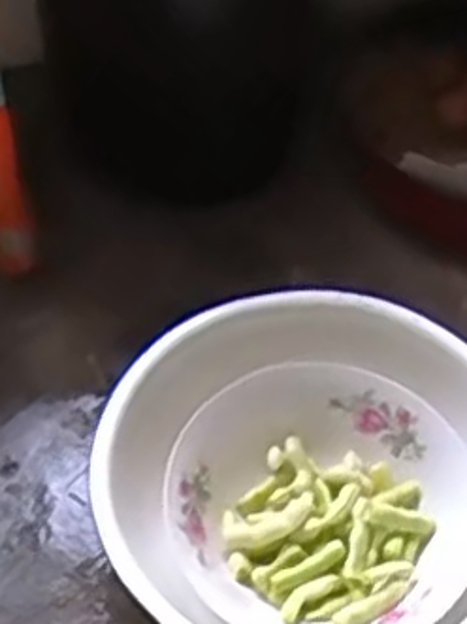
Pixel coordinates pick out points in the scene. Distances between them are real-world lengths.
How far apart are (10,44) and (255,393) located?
1.430 ft

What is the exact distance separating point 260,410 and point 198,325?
0.077m

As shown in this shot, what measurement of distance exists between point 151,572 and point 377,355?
0.772ft

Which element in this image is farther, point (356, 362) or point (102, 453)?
point (356, 362)

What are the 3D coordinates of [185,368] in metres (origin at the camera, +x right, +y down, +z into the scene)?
(-0.034, 0.040, 0.776)

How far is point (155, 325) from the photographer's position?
92.8 centimetres

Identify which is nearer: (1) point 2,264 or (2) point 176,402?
(2) point 176,402

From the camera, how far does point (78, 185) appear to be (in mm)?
948

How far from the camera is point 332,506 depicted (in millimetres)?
759

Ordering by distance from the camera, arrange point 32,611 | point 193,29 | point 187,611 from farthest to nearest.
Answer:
point 193,29, point 32,611, point 187,611

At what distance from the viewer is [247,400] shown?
79.1cm

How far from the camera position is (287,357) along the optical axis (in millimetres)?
797

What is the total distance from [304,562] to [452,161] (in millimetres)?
405

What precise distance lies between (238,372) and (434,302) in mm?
243

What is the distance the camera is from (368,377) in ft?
2.597

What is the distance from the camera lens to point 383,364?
79.4 centimetres

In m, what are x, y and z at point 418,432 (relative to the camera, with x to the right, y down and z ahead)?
(0.136, 0.088, 0.785)

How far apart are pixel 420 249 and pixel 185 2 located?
0.293m

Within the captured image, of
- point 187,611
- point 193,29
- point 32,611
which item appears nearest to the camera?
point 187,611

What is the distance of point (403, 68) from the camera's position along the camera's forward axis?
39.99 inches

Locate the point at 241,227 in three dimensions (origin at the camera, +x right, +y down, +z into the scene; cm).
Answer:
(0.8, -7.5, 97.0)

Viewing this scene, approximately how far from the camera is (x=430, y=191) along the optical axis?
0.949 meters
